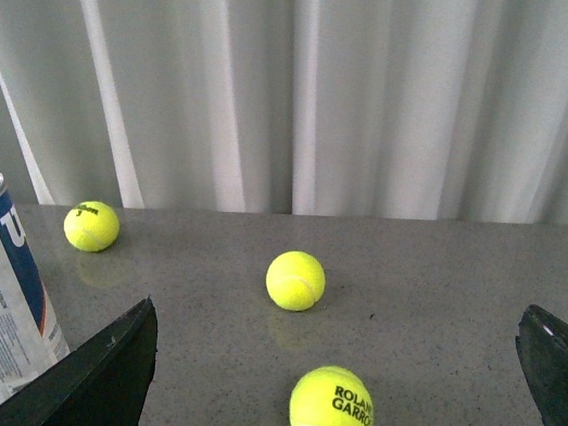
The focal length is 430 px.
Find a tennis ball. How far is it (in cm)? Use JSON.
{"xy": [331, 410], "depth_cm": 32.8}
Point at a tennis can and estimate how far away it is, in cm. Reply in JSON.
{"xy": [5, 337], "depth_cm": 32.1}
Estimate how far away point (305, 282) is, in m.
0.48
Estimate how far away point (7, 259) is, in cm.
30.3
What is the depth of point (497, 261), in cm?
60.2
